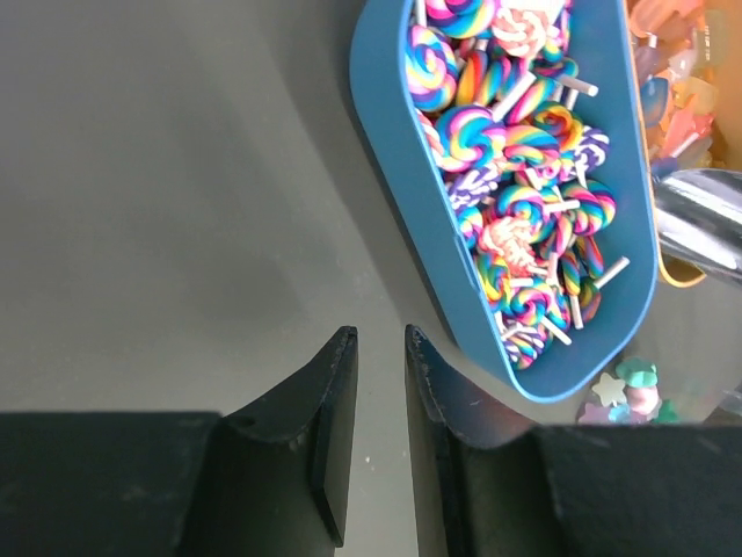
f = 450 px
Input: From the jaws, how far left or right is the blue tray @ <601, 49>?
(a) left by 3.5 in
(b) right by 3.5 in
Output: b
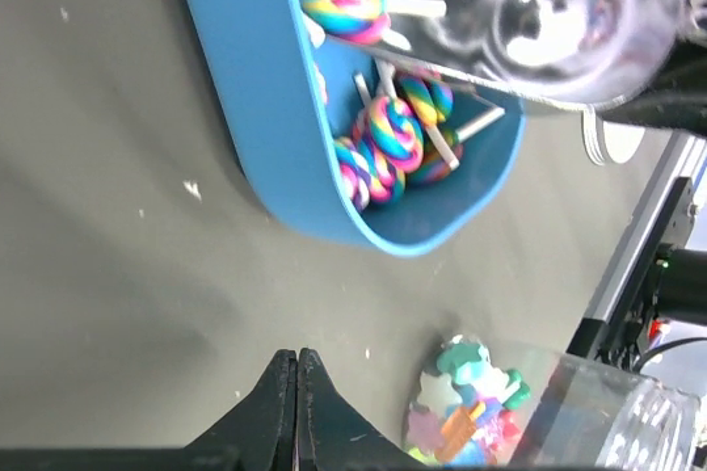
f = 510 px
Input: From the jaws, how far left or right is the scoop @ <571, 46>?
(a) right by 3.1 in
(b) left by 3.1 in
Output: a
